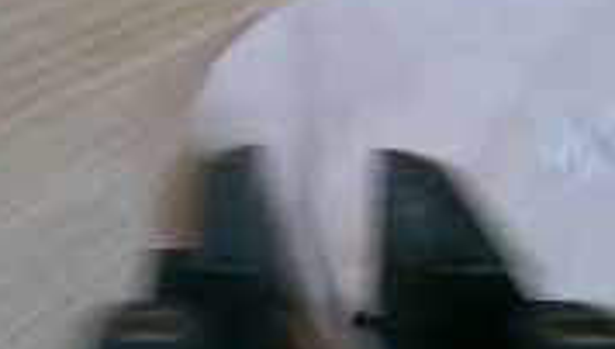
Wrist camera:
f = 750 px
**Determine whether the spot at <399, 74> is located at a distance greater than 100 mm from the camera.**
Yes

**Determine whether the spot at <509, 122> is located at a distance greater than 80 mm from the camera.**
Yes

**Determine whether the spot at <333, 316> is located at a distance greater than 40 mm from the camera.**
Yes

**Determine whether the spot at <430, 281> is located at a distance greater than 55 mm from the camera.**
Yes

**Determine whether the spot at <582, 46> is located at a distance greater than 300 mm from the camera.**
No

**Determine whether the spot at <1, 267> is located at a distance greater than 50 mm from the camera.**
Yes

